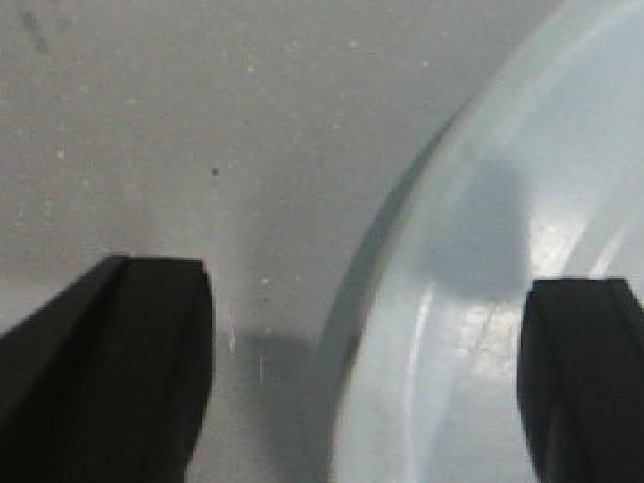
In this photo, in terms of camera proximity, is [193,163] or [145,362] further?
[193,163]

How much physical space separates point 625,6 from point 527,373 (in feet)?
0.202

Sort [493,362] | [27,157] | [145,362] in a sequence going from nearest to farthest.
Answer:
1. [145,362]
2. [27,157]
3. [493,362]

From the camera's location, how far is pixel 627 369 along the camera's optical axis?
0.307 feet

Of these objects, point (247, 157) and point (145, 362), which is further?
point (247, 157)

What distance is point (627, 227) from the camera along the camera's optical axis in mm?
145

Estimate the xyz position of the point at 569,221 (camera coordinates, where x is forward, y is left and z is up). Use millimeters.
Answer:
(144, -41, 3)

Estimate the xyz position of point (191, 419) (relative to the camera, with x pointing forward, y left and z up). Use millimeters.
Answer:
(106, 15, -20)

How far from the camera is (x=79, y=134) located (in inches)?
5.12

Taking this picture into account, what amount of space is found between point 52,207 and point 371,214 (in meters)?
0.048

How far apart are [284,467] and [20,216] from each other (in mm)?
60

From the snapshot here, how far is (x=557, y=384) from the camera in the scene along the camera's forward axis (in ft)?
0.312

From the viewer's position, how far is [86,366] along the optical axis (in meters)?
0.096

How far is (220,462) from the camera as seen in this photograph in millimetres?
151

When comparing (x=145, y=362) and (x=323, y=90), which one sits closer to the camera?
(x=145, y=362)

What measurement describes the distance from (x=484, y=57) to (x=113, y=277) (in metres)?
0.064

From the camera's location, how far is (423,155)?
5.40 inches

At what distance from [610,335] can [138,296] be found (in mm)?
55

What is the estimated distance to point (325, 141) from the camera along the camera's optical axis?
13.5 centimetres

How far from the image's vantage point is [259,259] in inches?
5.51

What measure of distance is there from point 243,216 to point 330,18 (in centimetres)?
3.3

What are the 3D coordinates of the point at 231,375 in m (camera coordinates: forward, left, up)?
(0.146, 0.014, -0.021)

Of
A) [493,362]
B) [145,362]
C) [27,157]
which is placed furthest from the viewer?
[493,362]
